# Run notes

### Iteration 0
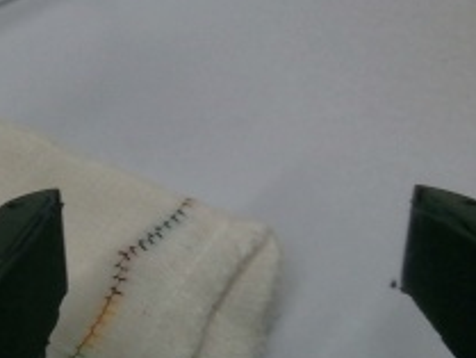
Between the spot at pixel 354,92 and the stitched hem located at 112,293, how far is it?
I get 113mm.

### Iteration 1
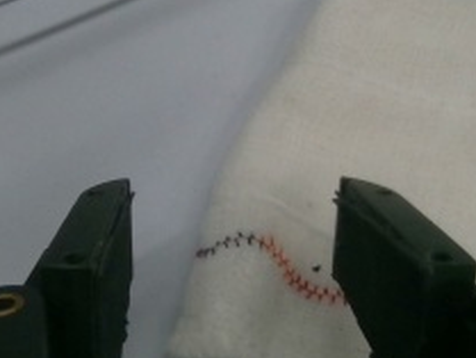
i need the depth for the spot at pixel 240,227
The depth is 128mm.
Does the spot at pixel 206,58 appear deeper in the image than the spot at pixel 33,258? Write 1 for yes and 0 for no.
1
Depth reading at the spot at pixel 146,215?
Somewhere near 133mm.

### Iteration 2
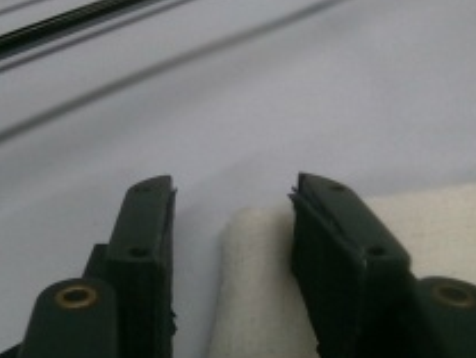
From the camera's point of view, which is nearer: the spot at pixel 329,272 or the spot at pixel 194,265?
It's the spot at pixel 329,272.
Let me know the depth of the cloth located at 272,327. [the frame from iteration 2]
Looks like 104mm.

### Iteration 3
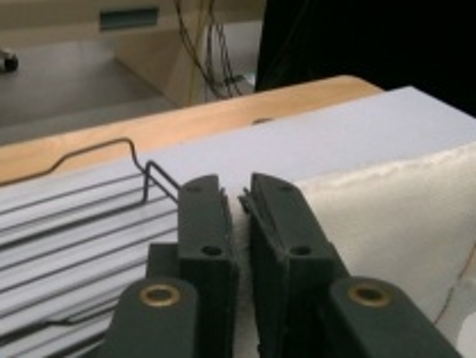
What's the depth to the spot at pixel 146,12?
I'd say 1599mm.
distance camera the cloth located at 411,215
About 147mm.
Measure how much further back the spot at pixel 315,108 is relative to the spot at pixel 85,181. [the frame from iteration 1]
The spot at pixel 315,108 sits 23mm further back.
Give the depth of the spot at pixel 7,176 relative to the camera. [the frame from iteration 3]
Close to 442mm.
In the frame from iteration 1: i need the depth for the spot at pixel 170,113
Estimated at 151mm.
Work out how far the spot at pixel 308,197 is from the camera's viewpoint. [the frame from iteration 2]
Roughly 96mm.
